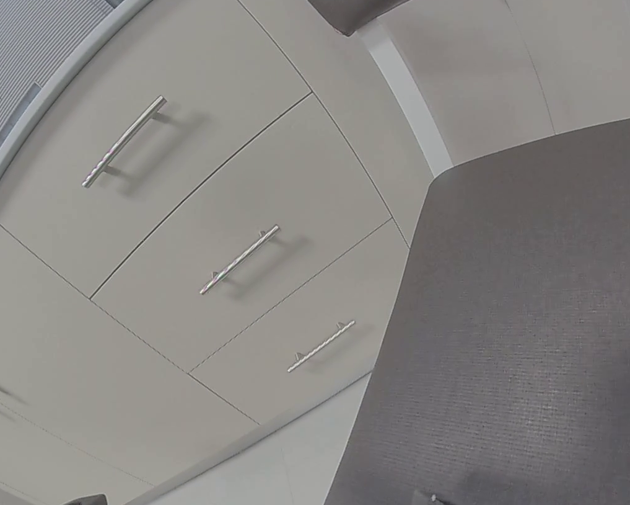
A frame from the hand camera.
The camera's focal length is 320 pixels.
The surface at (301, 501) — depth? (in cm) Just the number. 53.8
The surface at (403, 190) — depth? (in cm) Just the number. 51.3
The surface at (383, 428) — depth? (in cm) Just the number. 15.1
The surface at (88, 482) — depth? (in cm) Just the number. 56.0
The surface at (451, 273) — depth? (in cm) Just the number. 21.3
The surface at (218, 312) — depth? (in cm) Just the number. 50.1
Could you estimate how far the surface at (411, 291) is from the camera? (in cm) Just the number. 22.9
